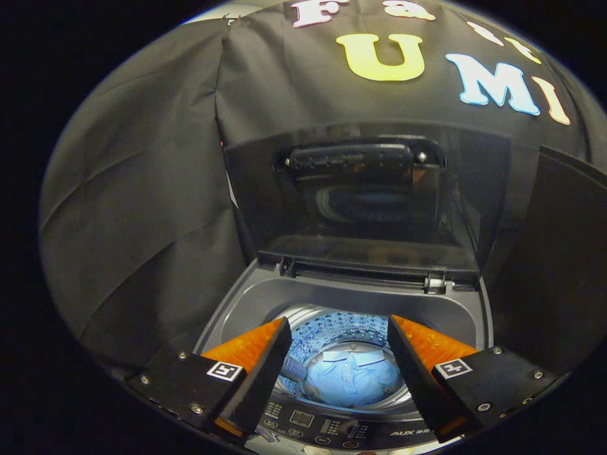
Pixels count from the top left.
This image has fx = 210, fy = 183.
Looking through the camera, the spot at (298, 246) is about 32.5cm away.
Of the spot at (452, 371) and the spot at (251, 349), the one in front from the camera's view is the spot at (452, 371).
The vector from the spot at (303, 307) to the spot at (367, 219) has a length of 21.2cm.
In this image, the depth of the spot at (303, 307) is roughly 34.1cm.
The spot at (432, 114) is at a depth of 50.3cm.
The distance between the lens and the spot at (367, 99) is 55.3cm.
